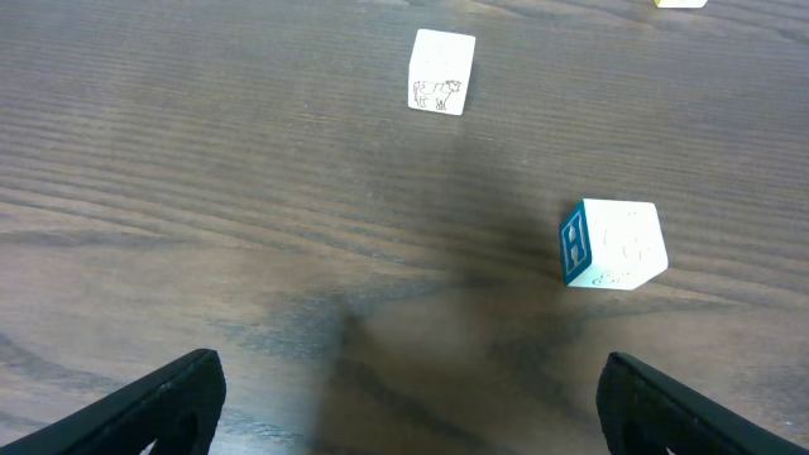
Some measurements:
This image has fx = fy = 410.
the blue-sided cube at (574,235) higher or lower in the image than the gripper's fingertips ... higher
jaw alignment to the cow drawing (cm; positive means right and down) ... (+1.1, -4.3)
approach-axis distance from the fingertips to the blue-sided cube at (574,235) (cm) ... 8.9
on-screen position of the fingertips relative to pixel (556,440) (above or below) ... above
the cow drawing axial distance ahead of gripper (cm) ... 15.3
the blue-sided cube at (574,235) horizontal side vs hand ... right
